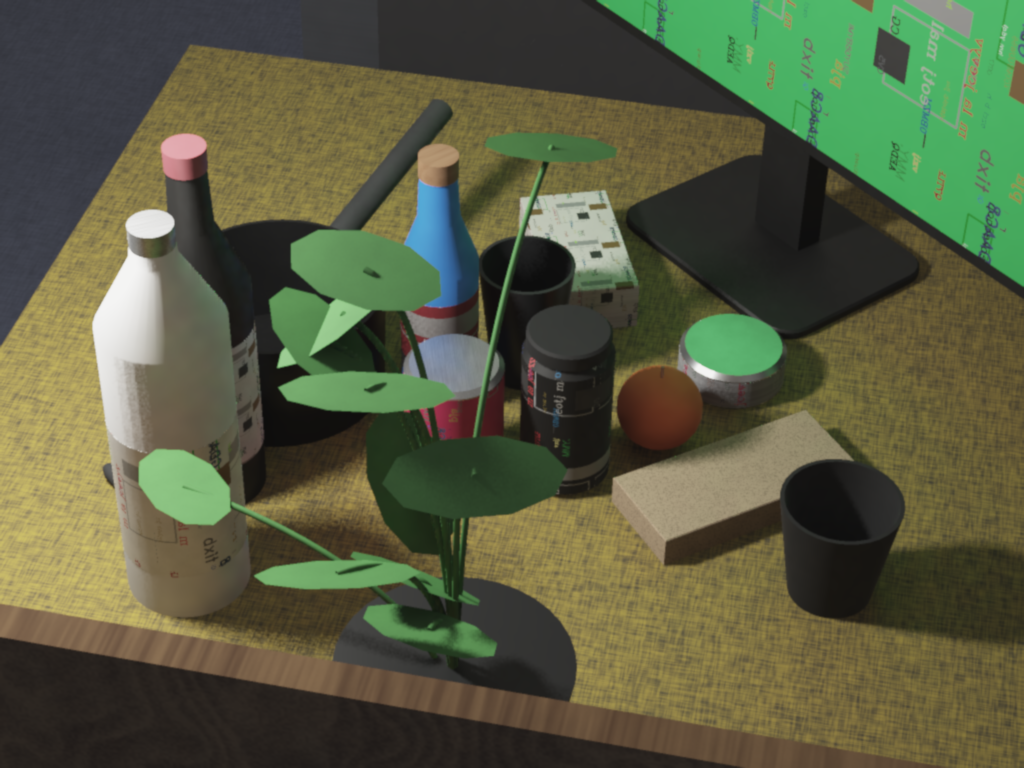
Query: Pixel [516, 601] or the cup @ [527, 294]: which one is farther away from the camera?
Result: the cup @ [527, 294]
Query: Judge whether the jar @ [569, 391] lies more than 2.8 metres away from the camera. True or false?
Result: false
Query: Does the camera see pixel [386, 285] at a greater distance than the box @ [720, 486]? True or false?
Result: false
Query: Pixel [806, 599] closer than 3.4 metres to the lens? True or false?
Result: true
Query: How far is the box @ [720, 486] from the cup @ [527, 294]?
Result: around 0.2 metres
